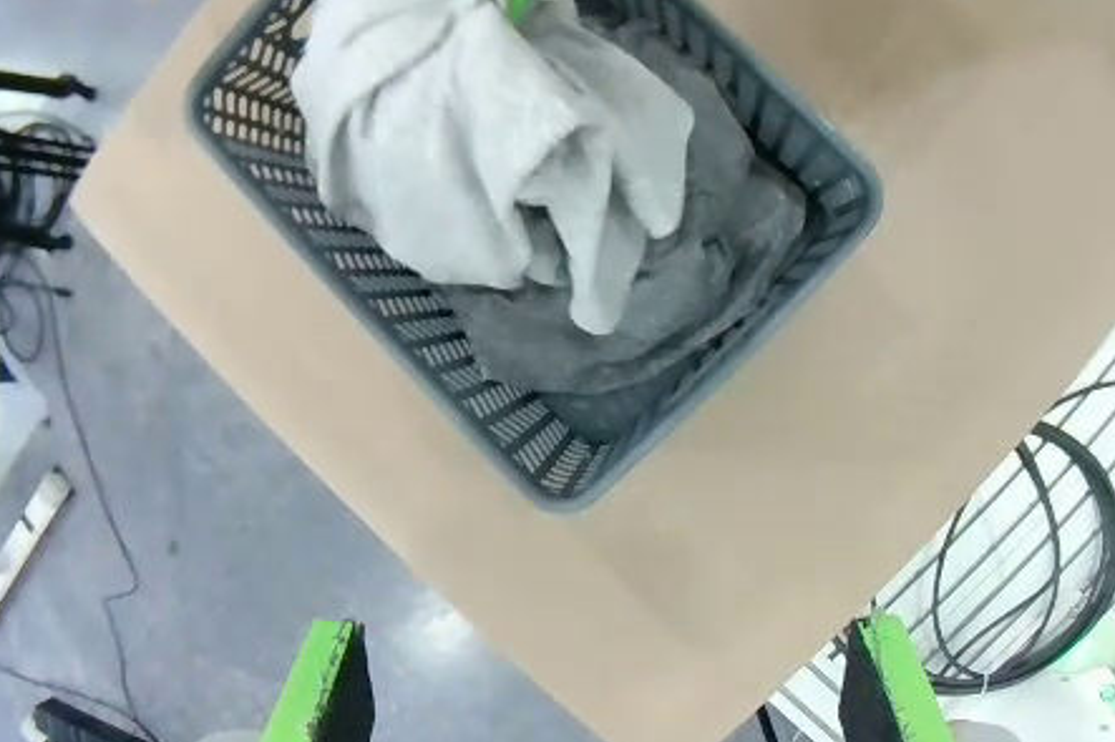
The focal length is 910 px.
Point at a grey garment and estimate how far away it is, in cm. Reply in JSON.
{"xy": [509, 157], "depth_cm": 29.3}
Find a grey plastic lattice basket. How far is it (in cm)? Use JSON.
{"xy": [240, 101], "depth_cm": 48.1}
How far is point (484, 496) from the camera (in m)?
0.561
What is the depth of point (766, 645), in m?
0.535
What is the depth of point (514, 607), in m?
0.561
